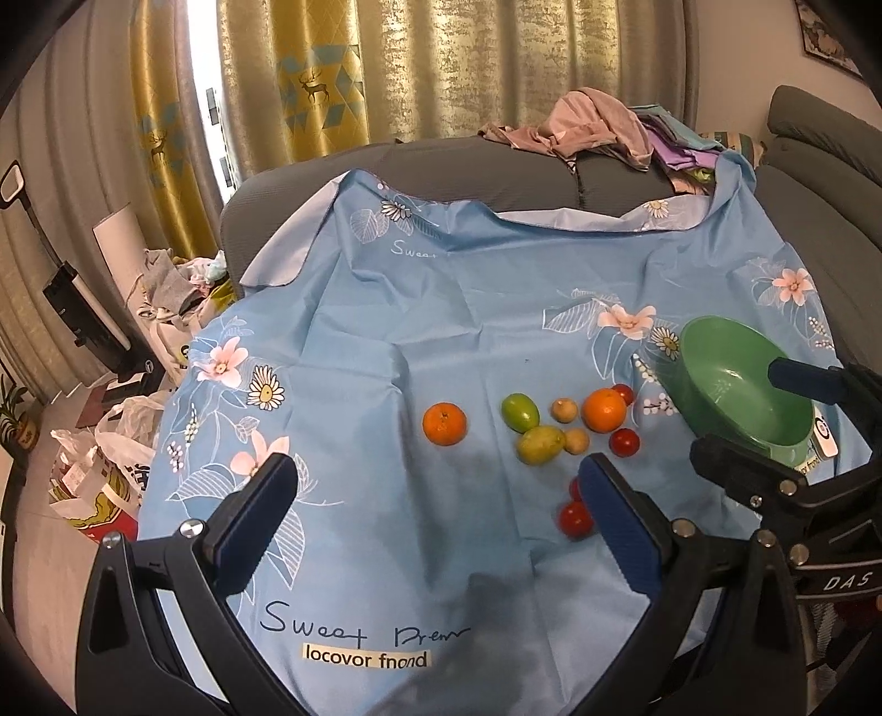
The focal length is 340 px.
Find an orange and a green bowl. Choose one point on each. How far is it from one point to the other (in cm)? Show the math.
Orange: pixel (442, 421), depth ≈ 30.9 cm
Green bowl: pixel (718, 384), depth ≈ 33.0 cm
Offset in the image plane ≈ 35.9 cm
Depth offset = 33.0 - 30.9 = 2.1 cm
Total distance = √(offset in the image plane² + depth offset²) = √(35.9² + 2.1²) = 36.0 cm
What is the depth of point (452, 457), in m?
0.31
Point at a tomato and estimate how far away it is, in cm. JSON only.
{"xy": [623, 441], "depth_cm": 28.5}
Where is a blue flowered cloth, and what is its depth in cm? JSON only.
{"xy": [418, 580], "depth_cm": 22.0}
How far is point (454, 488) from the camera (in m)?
0.29
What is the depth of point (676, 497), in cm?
23.1
